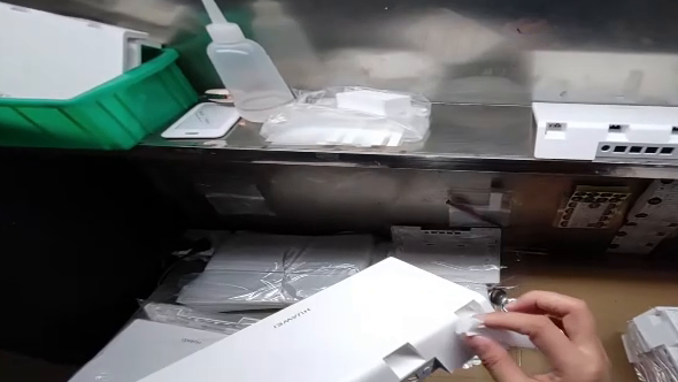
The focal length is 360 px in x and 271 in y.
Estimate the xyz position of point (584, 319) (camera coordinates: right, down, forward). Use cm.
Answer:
(14.5, 10.2, 17.6)

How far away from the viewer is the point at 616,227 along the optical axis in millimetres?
558

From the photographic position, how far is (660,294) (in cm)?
50.1

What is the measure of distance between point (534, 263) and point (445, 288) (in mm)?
505

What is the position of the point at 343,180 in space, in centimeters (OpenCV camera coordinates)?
(1.2, -3.1, 92.4)

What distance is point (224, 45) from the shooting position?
0.486m

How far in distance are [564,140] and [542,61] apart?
210mm

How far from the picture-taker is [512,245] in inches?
26.08

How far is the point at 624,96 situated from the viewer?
0.400 meters

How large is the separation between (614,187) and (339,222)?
21.57 inches

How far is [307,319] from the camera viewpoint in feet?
0.975

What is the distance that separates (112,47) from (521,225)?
0.624 metres

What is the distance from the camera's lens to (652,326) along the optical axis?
1.124 ft

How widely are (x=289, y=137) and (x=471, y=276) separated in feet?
1.361

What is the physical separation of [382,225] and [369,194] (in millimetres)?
129

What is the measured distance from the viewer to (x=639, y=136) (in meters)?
0.309

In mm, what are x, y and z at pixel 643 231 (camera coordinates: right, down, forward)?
(557, 81, 541)

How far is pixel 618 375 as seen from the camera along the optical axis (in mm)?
406
